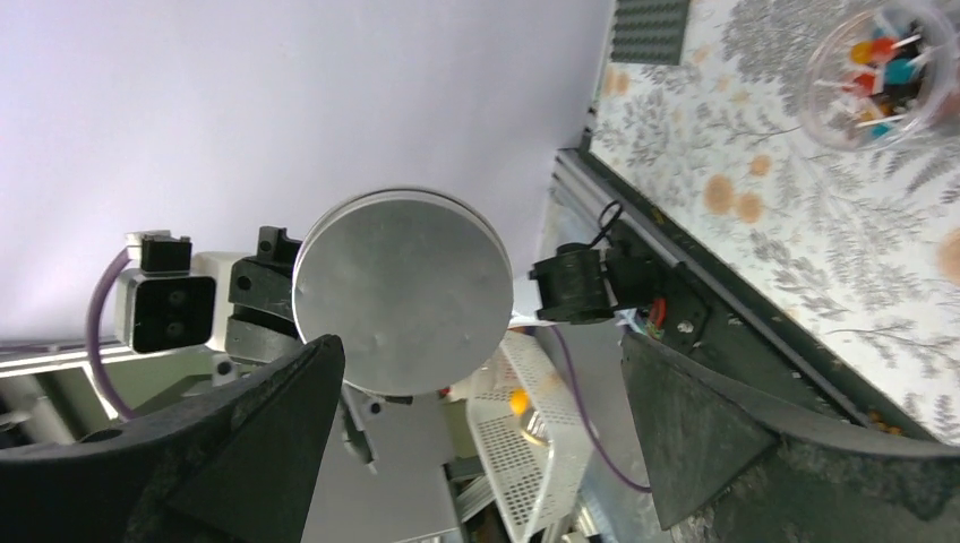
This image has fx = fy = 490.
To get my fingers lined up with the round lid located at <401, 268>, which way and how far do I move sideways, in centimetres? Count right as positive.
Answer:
-3.0
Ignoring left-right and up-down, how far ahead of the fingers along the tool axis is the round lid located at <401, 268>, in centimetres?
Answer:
3.6
